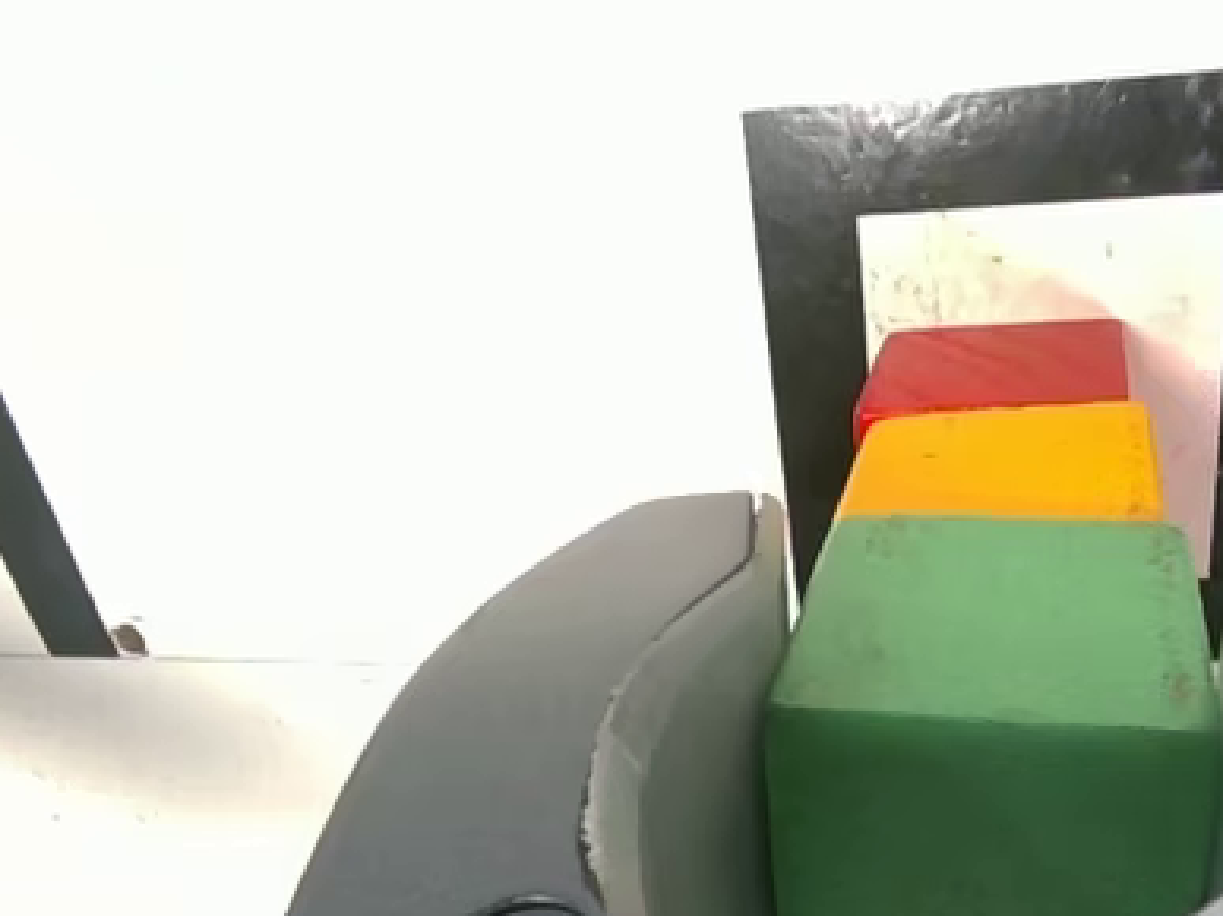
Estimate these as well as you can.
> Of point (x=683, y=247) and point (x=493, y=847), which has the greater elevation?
point (x=493, y=847)
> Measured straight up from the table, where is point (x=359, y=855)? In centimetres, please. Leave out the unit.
16.2
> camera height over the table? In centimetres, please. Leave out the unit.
21.5
